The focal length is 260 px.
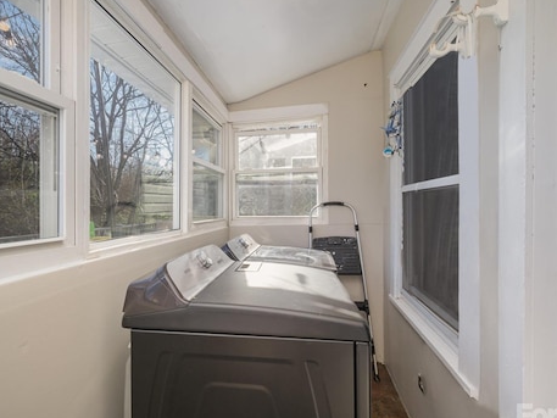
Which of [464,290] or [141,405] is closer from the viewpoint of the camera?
[141,405]

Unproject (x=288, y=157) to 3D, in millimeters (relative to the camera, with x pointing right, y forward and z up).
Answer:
(70, 2739, 525)

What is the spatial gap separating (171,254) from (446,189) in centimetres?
156

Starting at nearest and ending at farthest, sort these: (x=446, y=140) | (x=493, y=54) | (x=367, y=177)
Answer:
1. (x=493, y=54)
2. (x=446, y=140)
3. (x=367, y=177)

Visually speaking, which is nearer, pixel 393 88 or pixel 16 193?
pixel 16 193

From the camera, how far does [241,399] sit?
0.78 m

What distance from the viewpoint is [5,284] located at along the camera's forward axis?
61 cm

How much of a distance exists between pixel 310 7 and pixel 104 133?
58.0 inches

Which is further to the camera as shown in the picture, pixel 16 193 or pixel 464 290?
pixel 464 290

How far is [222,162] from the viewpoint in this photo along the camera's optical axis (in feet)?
8.87

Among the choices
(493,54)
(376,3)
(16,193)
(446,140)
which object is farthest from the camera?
(376,3)

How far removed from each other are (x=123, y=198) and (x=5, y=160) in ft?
1.78

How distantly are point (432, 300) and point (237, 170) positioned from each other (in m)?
2.03

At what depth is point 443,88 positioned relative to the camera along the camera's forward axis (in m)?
1.54

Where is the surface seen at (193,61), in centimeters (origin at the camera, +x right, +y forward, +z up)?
(-65, 191, 109)

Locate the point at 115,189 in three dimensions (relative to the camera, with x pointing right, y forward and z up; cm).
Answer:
(-80, 119, 9)

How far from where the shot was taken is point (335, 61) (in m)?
2.54

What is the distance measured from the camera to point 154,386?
0.79 metres

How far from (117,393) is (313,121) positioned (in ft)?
8.38

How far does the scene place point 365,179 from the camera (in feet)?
8.36

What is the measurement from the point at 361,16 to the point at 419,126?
891mm

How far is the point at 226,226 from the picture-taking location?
8.62ft

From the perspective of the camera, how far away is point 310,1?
1.67m
